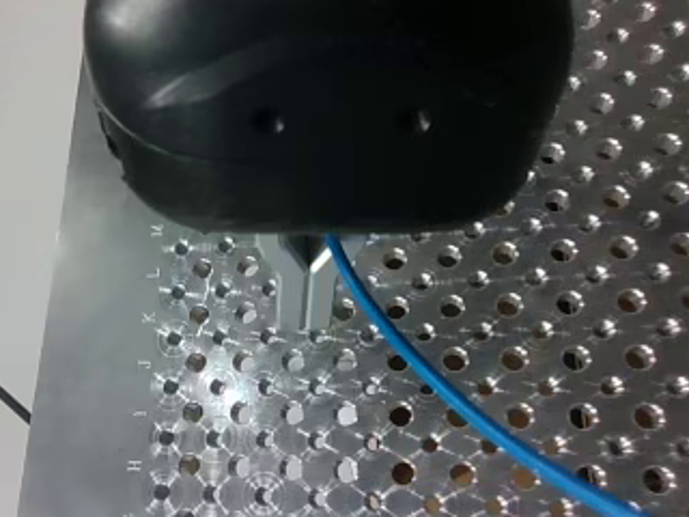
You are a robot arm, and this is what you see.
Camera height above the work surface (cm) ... 25
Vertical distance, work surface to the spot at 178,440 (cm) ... 0
